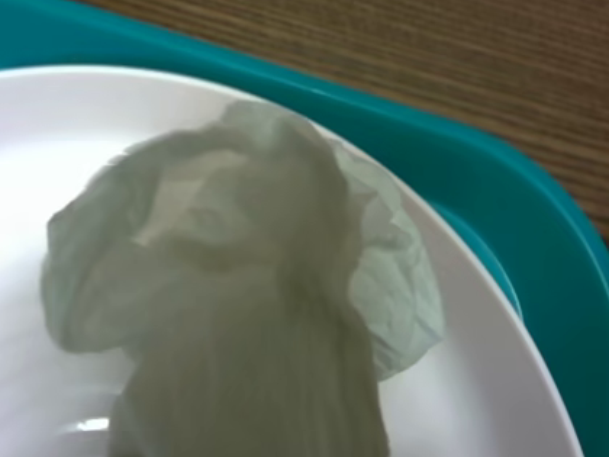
Question: What's the z-distance of the spot at (296, 122) from the camera (cm)? Leave out the unit.
Answer: 9.9

Question: Find the distance between the spot at (308, 153) and the camera. [cm] Leave out the unit.
Answer: 9.7

Question: Can you tell if the spot at (128, 276) is more than 20 cm away from the camera? Answer yes or no.
Answer: no

Question: Please tell me the depth of the spot at (45, 232) as seen from the camera. [cm] Leave out the unit.
Answer: 9.4

Question: How far does the camera sit from the spot at (67, 367) (cm)? Leave out the unit.
Answer: 9.3

Question: What's the straight distance from the spot at (67, 367) over to the spot at (128, 276) (cm)? Leave out the unit.
Answer: 2.3

